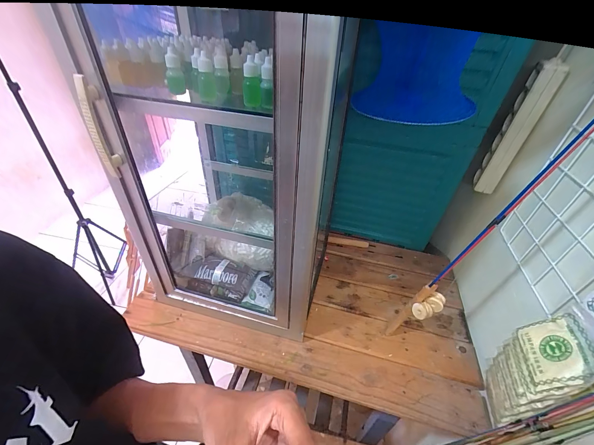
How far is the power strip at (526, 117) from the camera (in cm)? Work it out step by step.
Edges: (559, 59), (476, 191)
True size ≈ 34.1 cm
Size in pixels = √((559 − 476)² + (191 − 59)²) = 156 px
Focal length ≈ 270 px
Distance from the camera = focal length × true size ÷ size in pixels = 270 × 34.1 ÷ 156 = 59.0 cm
